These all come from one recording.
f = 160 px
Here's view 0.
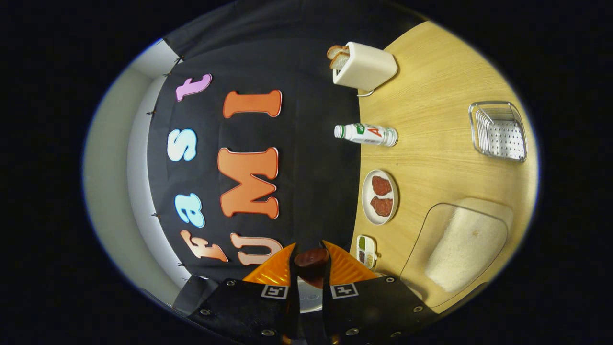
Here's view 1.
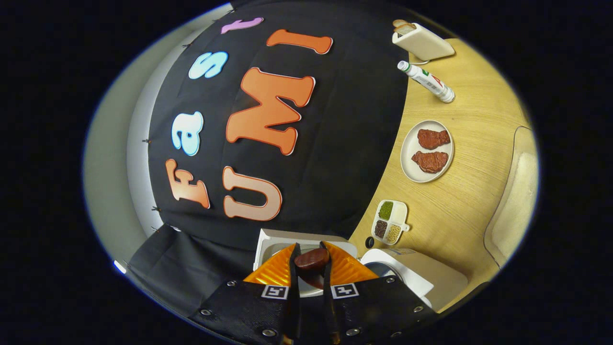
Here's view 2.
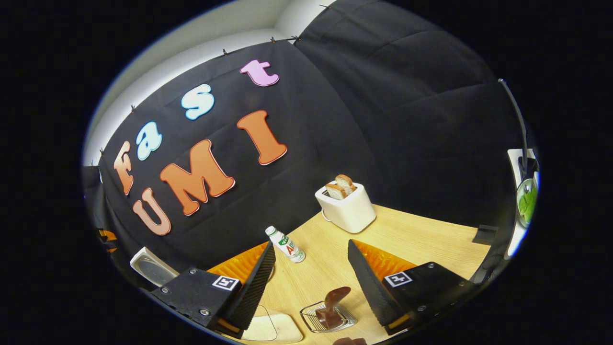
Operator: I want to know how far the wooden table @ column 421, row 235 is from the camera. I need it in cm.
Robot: about 29.5 centimetres
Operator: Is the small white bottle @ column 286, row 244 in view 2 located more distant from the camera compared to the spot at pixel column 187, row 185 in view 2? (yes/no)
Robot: no
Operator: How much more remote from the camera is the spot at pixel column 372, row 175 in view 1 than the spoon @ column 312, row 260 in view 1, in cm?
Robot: about 60.0 centimetres
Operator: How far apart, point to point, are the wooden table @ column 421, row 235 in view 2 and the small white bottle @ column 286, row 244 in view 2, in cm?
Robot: about 39.8 centimetres
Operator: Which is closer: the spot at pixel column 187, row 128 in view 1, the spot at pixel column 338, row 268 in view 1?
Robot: the spot at pixel column 338, row 268 in view 1
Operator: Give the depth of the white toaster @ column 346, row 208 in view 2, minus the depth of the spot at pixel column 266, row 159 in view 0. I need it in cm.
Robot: -25.1 centimetres
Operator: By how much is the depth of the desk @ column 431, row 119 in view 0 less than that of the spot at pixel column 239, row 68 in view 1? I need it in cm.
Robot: 22.0 centimetres
